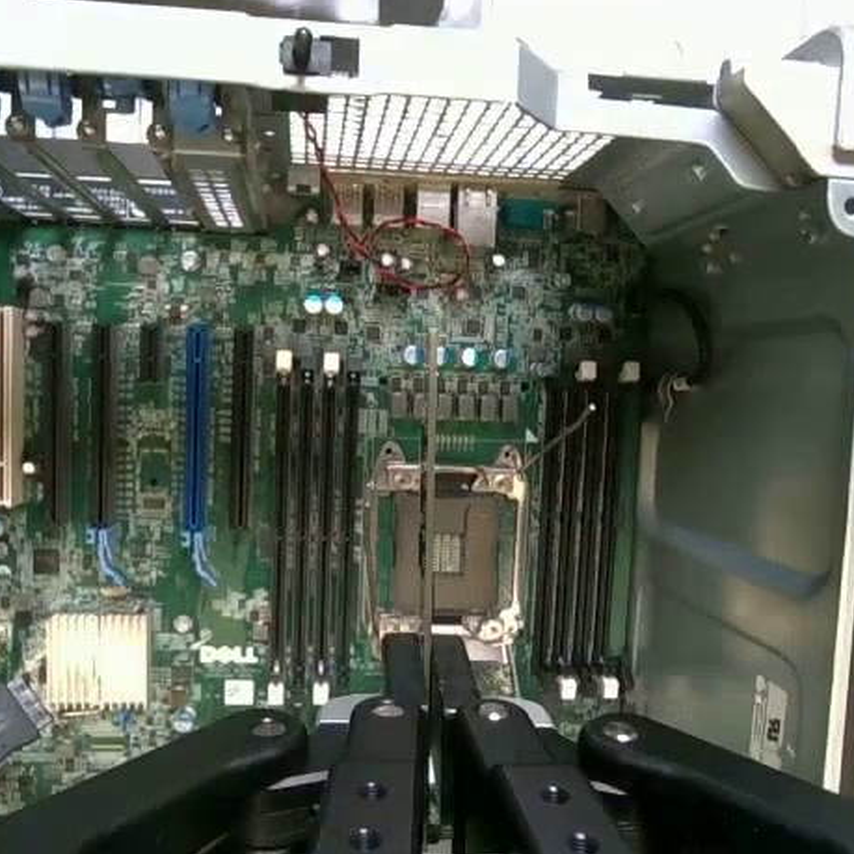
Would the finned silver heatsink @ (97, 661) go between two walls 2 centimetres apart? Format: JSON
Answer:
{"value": false}
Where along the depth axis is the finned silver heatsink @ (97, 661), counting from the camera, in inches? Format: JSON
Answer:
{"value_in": 13.2}
